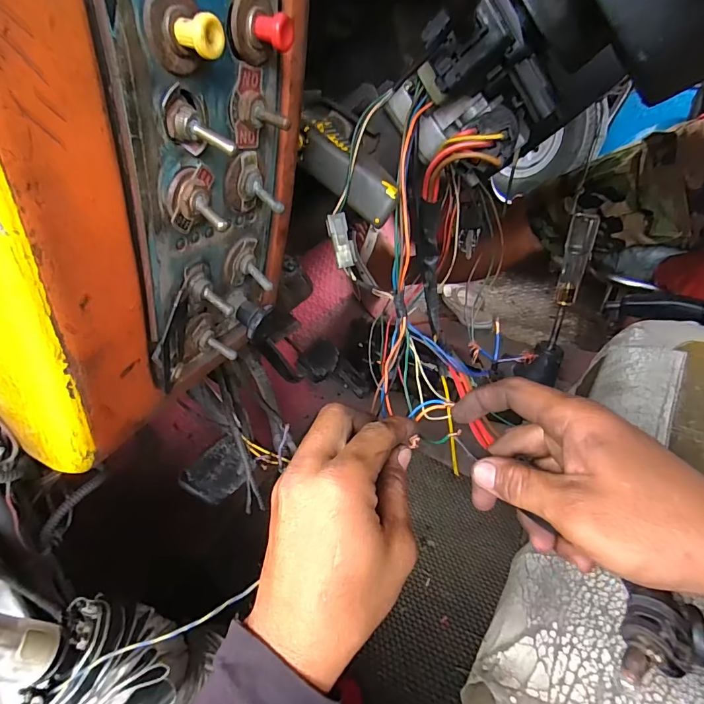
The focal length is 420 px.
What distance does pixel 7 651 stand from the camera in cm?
23.7

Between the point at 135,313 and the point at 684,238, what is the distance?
84.6 cm

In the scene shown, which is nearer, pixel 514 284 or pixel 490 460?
pixel 490 460

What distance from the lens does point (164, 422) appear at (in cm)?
65.9

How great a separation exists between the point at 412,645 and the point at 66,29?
2.017 ft

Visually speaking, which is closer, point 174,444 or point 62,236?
point 62,236

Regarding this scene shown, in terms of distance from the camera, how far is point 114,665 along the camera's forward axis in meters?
0.281

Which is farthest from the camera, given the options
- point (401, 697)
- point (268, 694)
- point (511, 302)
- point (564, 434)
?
point (511, 302)

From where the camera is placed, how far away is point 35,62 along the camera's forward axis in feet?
0.375

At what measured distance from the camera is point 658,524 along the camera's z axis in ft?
0.582

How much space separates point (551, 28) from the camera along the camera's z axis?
0.232 metres

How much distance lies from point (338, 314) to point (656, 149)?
0.680 m

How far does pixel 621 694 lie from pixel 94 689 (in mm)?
310

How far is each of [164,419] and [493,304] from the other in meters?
0.987

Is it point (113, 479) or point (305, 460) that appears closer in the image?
point (305, 460)

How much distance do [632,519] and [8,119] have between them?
10.42 inches

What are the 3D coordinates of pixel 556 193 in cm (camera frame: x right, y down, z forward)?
(39.5, -30.7, 80.5)

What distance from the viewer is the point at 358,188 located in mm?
272

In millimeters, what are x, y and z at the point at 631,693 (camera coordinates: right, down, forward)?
(132, 162, 197)

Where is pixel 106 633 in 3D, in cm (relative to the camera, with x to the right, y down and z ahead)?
(-16.8, 19.2, 28.4)

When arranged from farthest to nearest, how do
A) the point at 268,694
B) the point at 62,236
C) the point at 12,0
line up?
1. the point at 268,694
2. the point at 62,236
3. the point at 12,0

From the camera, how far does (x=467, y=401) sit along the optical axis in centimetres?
27.0

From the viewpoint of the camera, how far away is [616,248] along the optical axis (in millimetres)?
783
